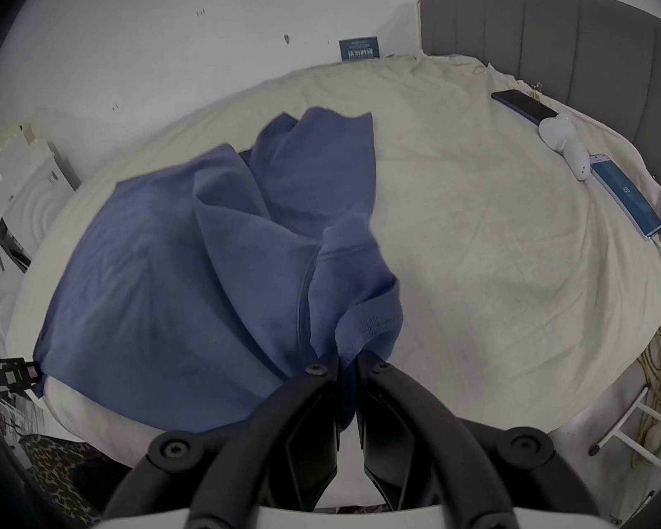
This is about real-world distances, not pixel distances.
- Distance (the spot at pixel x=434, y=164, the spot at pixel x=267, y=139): 21.6 cm
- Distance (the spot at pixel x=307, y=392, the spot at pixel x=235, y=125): 50.4 cm
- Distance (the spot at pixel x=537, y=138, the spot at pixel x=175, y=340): 48.9 cm
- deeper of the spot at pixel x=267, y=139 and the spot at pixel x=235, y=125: the spot at pixel x=235, y=125
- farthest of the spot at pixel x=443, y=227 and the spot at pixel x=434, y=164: the spot at pixel x=434, y=164
